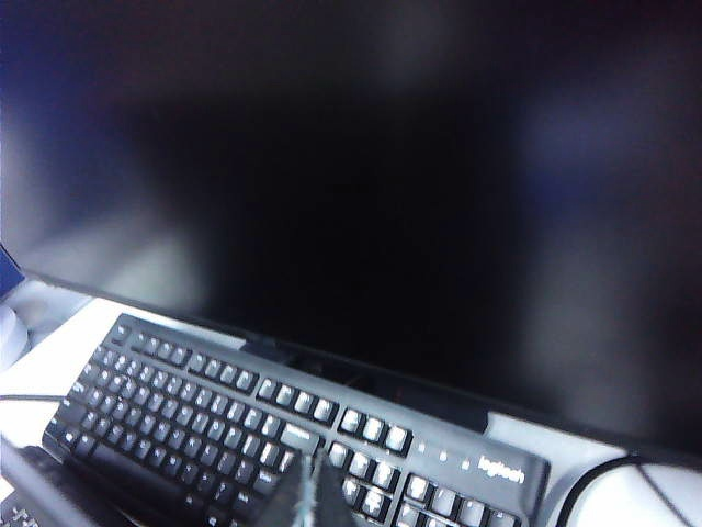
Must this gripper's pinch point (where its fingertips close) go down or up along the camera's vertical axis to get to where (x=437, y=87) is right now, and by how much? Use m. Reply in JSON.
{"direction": "up", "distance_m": 0.097}

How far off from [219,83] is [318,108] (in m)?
0.049

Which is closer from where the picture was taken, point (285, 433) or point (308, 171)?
point (308, 171)

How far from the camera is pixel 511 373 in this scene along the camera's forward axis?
0.257 m

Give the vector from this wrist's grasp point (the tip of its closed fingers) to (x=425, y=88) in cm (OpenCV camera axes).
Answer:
(3.3, -9.8, 7.9)

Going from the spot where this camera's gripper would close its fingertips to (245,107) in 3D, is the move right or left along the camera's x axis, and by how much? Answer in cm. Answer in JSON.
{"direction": "left", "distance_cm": 4.0}

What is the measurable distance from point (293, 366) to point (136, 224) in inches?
7.33

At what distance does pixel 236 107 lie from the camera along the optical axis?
0.725 feet

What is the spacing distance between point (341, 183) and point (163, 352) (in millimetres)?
353

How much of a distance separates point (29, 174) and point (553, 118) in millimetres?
356

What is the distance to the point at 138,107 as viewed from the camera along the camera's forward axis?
0.826 feet

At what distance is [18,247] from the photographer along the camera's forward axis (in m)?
0.464

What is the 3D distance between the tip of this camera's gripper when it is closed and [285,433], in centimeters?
32.7

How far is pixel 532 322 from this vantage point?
0.225 meters

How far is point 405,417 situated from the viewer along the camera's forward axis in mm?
378

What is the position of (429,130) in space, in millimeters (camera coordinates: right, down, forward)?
(27, -49, 185)

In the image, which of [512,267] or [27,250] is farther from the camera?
[27,250]

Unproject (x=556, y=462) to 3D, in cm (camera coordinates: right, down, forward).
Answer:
(15.6, 15.7, 39.3)

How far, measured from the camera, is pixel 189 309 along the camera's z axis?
1.273ft

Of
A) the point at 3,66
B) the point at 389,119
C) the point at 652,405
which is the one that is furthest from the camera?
the point at 3,66

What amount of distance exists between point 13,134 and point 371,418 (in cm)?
31.7

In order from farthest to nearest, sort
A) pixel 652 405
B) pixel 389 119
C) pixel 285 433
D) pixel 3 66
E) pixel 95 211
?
pixel 285 433 → pixel 95 211 → pixel 3 66 → pixel 652 405 → pixel 389 119

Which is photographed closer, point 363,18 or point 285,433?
point 363,18

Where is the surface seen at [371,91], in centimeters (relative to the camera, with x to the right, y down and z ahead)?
(0.5, -6.3, 18.5)

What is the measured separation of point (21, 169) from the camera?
35.7 centimetres

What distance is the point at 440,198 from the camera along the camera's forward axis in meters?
0.203

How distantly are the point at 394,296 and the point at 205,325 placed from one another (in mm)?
197
